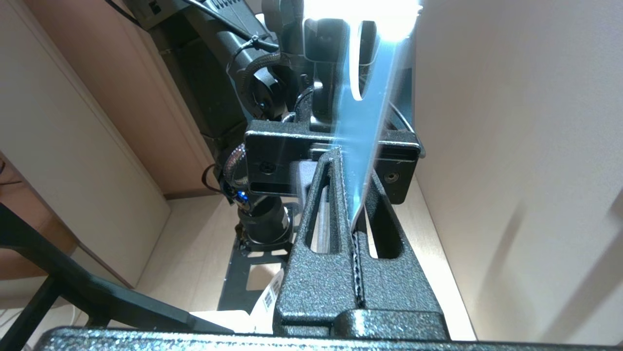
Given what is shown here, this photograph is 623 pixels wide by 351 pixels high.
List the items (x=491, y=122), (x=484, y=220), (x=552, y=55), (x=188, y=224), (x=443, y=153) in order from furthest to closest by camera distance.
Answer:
(x=188, y=224), (x=443, y=153), (x=484, y=220), (x=491, y=122), (x=552, y=55)

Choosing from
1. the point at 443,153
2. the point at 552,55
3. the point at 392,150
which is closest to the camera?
the point at 392,150

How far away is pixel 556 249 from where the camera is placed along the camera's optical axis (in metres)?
0.44

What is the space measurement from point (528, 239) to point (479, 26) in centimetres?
37.1

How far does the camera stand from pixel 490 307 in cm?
72.5

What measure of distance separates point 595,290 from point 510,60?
328mm

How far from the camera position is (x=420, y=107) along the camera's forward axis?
1035 mm

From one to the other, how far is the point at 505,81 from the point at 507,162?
136 millimetres

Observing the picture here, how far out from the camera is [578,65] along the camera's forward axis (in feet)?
1.11

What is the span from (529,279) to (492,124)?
275 millimetres

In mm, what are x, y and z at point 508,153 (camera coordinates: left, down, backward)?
(-327, -41, -521)

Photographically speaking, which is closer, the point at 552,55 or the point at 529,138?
the point at 552,55

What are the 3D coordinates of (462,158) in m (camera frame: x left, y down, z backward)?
(-0.355, -0.046, -0.743)

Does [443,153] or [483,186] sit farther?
[443,153]

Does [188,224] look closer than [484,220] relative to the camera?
No

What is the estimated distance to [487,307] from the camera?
74.8cm

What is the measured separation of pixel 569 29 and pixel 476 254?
0.55 m

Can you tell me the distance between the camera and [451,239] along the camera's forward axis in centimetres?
95.9

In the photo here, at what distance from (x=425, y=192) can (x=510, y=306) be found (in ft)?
2.02

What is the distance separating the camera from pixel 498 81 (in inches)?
20.20

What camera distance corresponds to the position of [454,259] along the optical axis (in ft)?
3.15

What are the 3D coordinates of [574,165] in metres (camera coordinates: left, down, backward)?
(-0.315, -0.015, -0.374)

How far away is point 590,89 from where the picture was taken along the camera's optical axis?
33.1 centimetres
